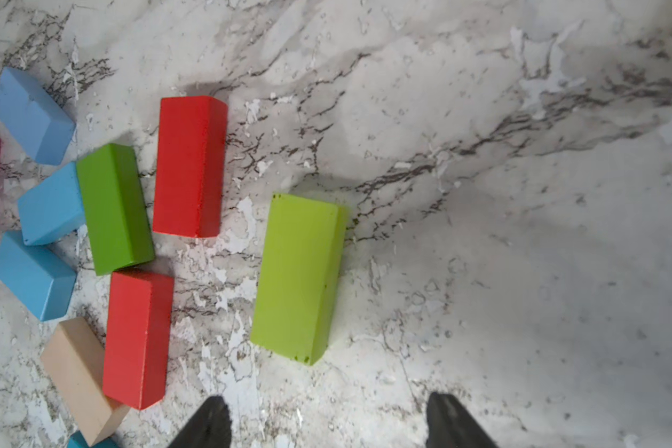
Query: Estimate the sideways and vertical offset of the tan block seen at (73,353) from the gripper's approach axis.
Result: left by 0.137 meters, down by 0.065 meters
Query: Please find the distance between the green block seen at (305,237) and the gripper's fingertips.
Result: around 0.062 meters
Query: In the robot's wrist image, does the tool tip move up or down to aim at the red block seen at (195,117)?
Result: up
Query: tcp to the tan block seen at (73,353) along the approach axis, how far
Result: around 0.081 meters
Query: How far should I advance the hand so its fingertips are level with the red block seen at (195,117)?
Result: around 0.102 meters
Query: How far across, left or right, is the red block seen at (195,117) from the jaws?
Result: left by 0.059 meters
